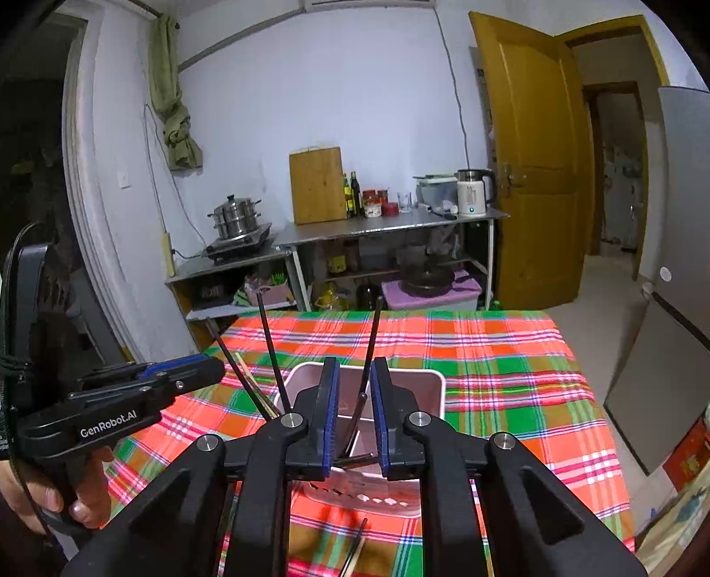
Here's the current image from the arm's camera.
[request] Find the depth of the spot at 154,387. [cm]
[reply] 10.9
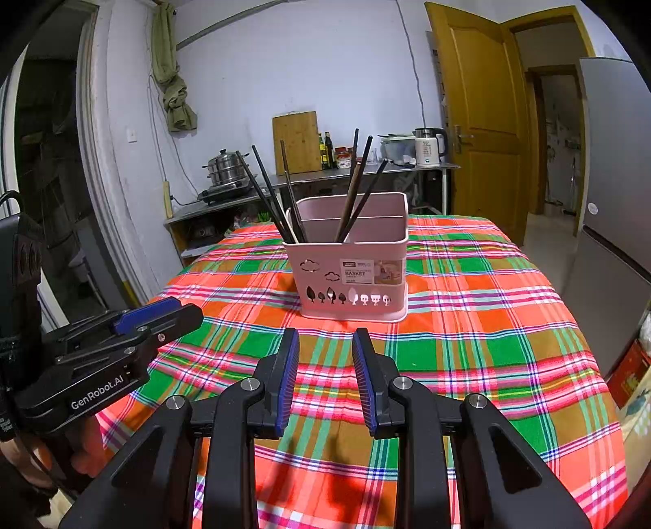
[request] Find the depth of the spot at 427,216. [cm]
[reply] 62.8
